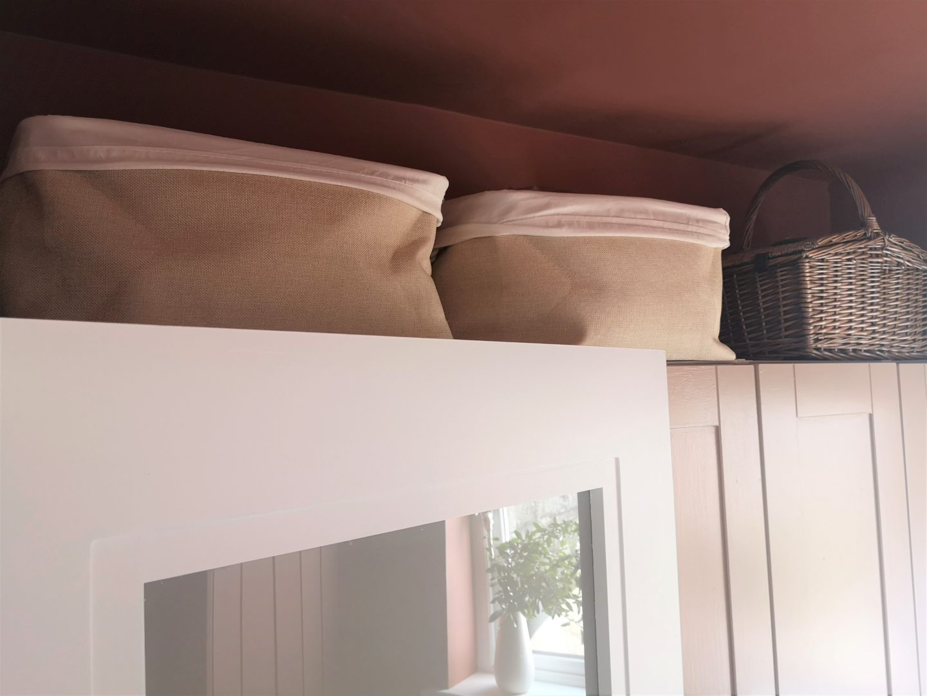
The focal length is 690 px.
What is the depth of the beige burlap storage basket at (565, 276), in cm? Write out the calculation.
Edges: (431, 257), (722, 285)
True size ≈ 32.2 cm
Apparent size = √((722 − 431)² + (285 − 257)²) = 292 px
Distance from the camera = focal length × true size / apparent size = 690 × 32.2 / 292 = 76.1 cm
